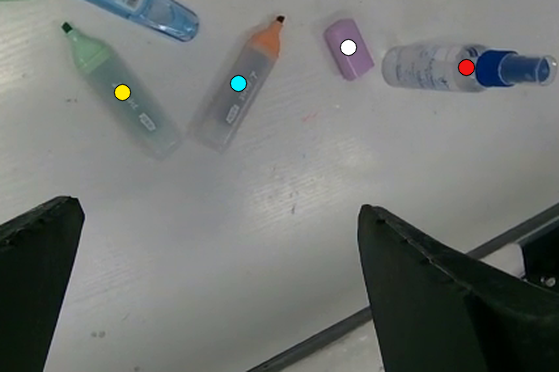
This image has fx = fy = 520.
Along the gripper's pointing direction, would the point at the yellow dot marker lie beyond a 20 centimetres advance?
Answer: no
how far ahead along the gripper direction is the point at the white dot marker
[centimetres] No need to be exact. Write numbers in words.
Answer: twenty-one centimetres
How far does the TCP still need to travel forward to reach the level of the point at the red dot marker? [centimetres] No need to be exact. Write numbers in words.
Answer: sixteen centimetres
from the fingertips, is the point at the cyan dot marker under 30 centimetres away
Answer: yes
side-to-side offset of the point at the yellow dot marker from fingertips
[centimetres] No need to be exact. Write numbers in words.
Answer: seven centimetres to the left
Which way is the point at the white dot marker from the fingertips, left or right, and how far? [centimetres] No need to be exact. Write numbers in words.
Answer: eight centimetres to the right
